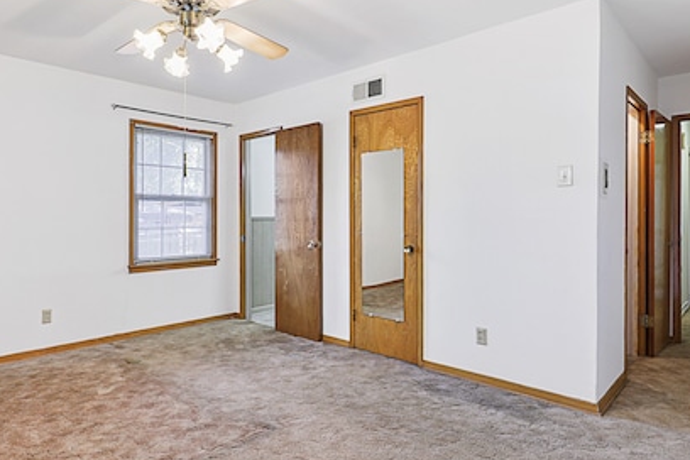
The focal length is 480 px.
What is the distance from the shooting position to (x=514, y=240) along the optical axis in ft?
11.1

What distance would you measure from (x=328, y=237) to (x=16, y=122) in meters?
2.89

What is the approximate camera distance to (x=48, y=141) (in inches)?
149

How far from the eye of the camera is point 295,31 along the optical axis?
3.23 m

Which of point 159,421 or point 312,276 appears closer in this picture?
point 159,421

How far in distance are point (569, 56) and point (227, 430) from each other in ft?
9.88

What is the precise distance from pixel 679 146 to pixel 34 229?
594 centimetres

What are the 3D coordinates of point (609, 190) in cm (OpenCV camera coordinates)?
(166, -27, 329)

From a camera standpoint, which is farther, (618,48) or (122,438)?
(618,48)

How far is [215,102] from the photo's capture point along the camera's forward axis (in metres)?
5.11

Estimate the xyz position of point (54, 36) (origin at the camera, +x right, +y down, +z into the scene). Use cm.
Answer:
(-210, -140, 312)

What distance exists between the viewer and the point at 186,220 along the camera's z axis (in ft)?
16.3

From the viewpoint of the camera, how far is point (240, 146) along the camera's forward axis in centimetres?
527

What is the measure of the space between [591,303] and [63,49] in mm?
4095

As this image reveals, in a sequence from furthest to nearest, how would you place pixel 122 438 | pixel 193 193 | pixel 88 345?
1. pixel 193 193
2. pixel 88 345
3. pixel 122 438

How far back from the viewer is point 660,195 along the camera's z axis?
190 inches

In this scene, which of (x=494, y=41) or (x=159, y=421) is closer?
(x=159, y=421)

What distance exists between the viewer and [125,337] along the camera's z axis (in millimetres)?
4367

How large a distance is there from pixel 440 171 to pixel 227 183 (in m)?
2.57

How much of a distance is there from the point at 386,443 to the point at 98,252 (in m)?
3.10

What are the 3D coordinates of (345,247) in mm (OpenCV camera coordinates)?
(-20, 153, 4371)

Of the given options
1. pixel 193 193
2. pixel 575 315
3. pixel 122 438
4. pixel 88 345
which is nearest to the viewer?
pixel 122 438

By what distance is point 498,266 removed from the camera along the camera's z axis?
345cm
